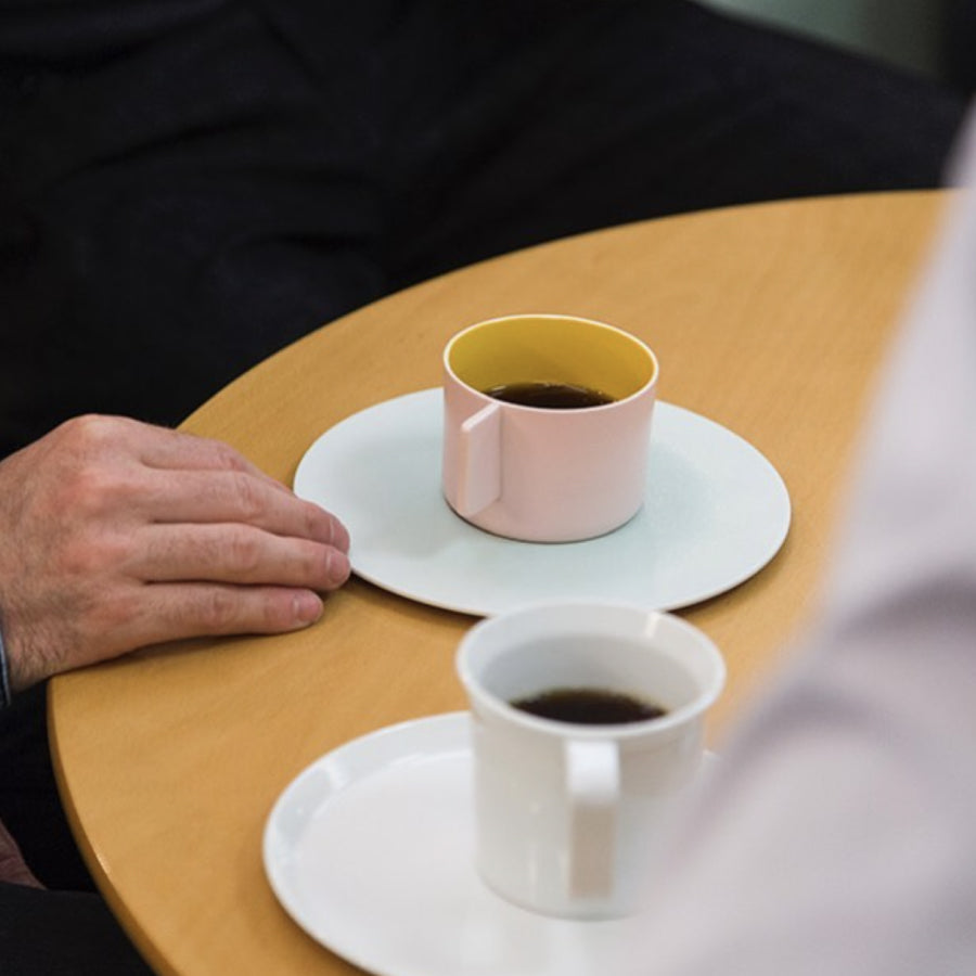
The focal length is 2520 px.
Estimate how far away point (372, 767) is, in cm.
84.9
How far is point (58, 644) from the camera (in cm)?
92.0
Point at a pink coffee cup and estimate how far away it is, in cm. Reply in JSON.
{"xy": [547, 440], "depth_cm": 94.1}
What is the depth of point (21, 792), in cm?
114.3
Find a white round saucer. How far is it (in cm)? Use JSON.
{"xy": [498, 575], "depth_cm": 94.1}
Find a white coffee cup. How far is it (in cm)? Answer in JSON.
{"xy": [578, 772], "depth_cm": 73.6}
